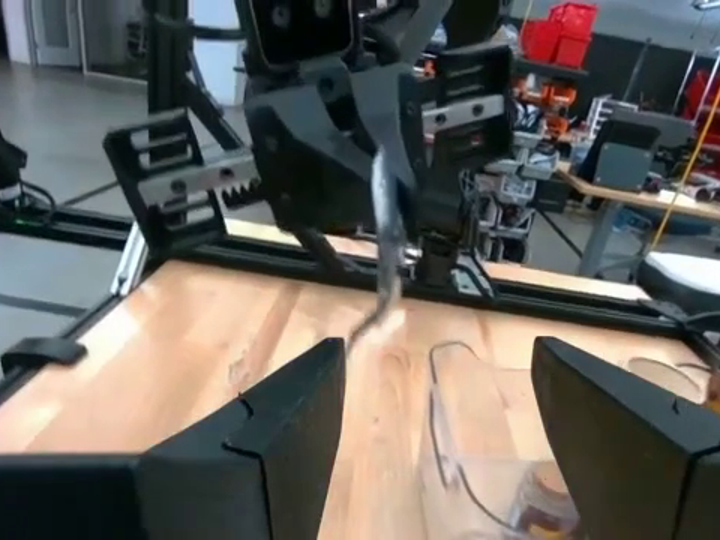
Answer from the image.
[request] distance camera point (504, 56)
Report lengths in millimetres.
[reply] 225
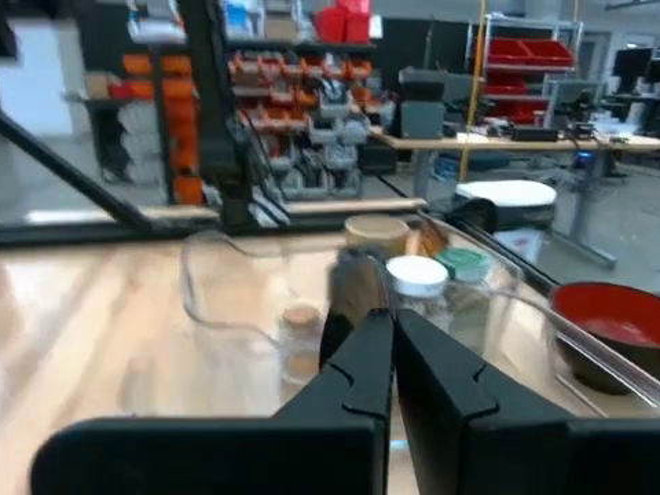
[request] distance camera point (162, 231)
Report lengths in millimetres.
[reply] 682
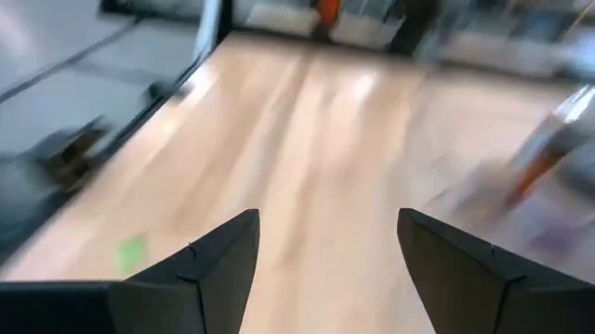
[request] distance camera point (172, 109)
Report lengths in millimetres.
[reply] 418
